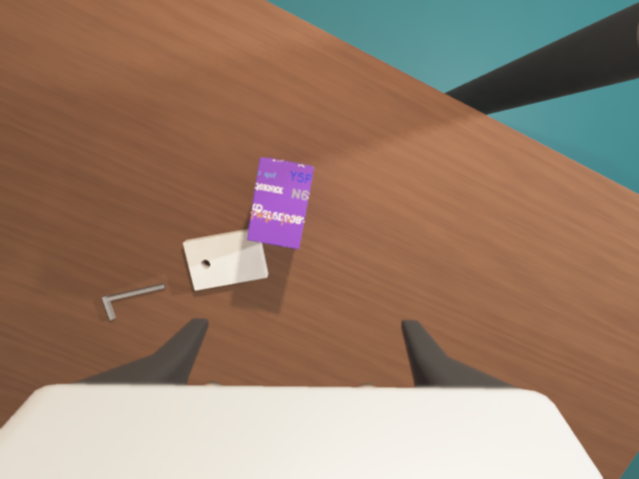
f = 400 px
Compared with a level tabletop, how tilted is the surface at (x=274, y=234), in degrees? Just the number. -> 0
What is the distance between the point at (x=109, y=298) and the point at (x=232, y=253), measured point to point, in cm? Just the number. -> 17
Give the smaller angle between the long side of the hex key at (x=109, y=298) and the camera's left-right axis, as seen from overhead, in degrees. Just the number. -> 13
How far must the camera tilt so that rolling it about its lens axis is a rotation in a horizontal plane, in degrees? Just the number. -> 12
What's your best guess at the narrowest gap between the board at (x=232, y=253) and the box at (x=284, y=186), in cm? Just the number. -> 1
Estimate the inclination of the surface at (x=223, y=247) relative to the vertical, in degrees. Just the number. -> 90
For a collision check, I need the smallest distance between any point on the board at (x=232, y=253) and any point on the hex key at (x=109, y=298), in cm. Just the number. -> 4
